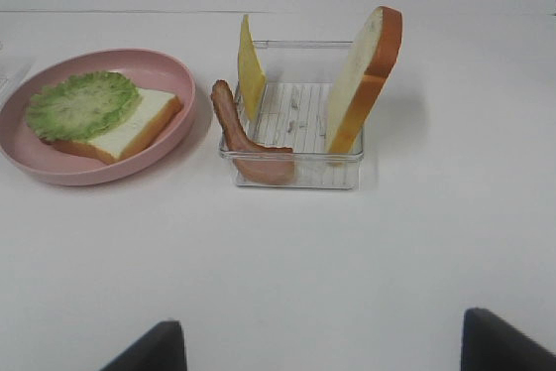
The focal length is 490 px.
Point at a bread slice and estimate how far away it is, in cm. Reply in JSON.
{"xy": [128, 139], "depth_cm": 49.5}
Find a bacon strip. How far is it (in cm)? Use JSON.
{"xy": [273, 173], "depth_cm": 46.6}
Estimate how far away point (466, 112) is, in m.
0.54
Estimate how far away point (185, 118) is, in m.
0.51
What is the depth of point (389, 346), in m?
0.37
